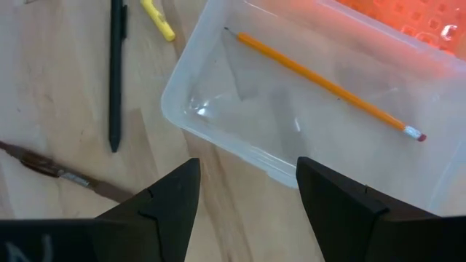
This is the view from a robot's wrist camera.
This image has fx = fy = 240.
Query: Is the orange pencil at (338, 91) positioned right of where the gripper is? Yes or no?
Result: yes
Query: Quick check: is the black pen at (115, 60) more than 0.09 m away from the fingertips on the gripper, as the crow flies? Yes or no?
Result: yes
Query: Hey, can you tell whether the brown pen at (36, 162) is left or right of the gripper in this picture?
Result: left
Query: vertically in the picture, does the brown pen at (36, 162) go down or up to reach the black pen at (115, 60)?
Result: up
Query: In the image, going from the brown pen at (36, 162) to the orange pencil at (338, 91), is the direction up or down?
Result: up
Query: Is 0.19 m forward too far, in the sense that the gripper's fingertips would go past the brown pen at (36, 162)? Yes or no?
Result: yes
Query: Would going 0.043 m forward take the gripper's fingertips beyond the orange pencil at (338, 91)? Yes or no?
Result: no
